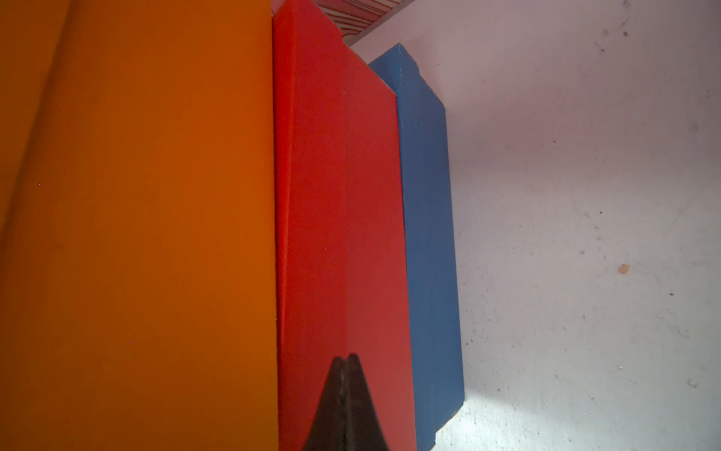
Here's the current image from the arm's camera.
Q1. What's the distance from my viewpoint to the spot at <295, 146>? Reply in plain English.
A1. From where the picture was taken, the spot at <295, 146> is about 13.3 centimeters away.

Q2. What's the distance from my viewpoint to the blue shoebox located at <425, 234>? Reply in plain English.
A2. From where the picture was taken, the blue shoebox located at <425, 234> is about 24.2 centimeters away.

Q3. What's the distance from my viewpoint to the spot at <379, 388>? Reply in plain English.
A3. From where the picture was taken, the spot at <379, 388> is about 16.5 centimeters away.

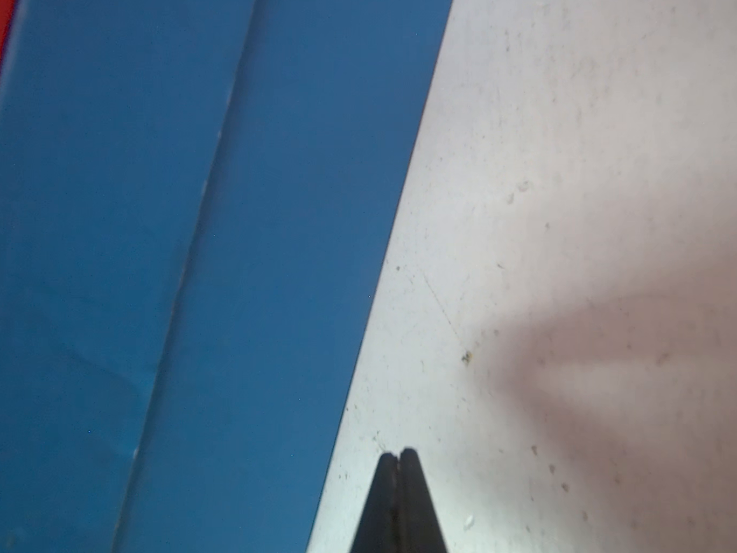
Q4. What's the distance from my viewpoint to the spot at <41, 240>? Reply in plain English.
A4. From where the picture was taken, the spot at <41, 240> is about 8.5 centimeters away.

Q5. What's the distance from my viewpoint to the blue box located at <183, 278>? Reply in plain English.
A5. From where the picture was taken, the blue box located at <183, 278> is about 10.6 centimeters away.

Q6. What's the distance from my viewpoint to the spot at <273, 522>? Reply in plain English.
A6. From where the picture was taken, the spot at <273, 522> is about 15.0 centimeters away.

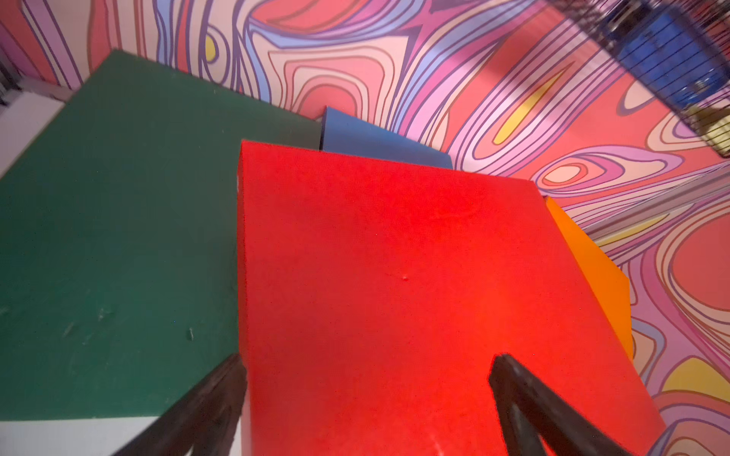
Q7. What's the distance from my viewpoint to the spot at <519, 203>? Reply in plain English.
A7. From where the picture was taken, the spot at <519, 203> is about 28.2 centimeters away.

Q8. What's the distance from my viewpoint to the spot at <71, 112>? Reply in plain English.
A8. From where the picture was taken, the spot at <71, 112> is about 24.7 centimeters away.

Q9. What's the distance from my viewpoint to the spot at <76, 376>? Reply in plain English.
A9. From where the picture was taken, the spot at <76, 376> is about 17.5 centimeters away.

